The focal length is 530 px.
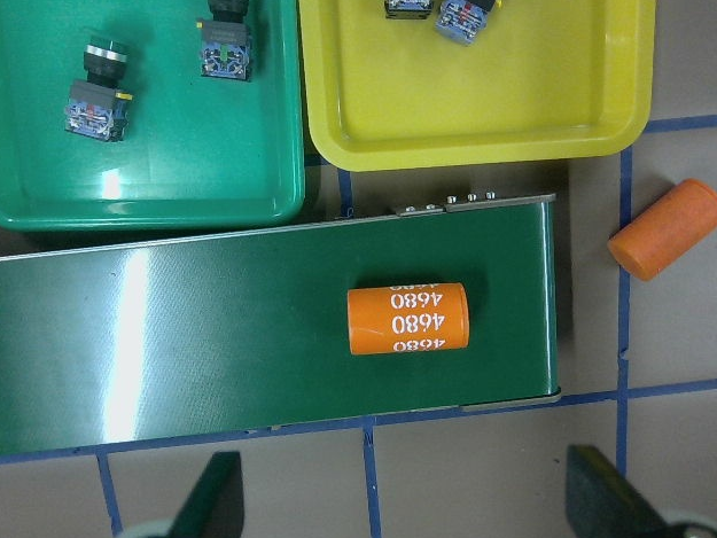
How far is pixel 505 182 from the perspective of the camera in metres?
0.444

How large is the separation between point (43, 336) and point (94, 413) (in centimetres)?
6.8

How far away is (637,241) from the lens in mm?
424

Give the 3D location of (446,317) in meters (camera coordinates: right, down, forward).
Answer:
(0.059, 0.032, 0.357)

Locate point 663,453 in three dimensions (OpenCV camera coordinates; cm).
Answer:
(29.0, 17.6, 50.3)

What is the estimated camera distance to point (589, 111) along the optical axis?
1.412 ft

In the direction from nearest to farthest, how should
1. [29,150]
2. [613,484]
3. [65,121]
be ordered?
[613,484] < [65,121] < [29,150]

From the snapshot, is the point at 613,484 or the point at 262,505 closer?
the point at 613,484

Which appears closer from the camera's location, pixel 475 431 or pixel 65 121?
pixel 65 121

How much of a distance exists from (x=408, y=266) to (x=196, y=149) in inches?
7.69

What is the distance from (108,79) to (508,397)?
382 mm

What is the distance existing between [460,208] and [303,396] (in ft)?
0.595

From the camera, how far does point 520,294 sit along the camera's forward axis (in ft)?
1.282

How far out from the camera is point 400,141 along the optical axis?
1.393 ft

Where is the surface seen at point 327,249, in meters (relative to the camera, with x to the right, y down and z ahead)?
(-0.022, -0.014, 0.381)

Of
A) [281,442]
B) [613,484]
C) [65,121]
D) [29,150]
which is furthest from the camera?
[281,442]

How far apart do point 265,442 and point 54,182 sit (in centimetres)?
28.4

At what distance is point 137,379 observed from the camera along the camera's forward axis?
397mm

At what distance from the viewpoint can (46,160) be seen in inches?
16.82

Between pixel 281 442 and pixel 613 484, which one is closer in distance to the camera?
pixel 613 484

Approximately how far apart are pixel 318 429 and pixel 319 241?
0.197m

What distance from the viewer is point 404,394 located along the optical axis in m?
0.404

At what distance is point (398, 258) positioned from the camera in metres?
0.384
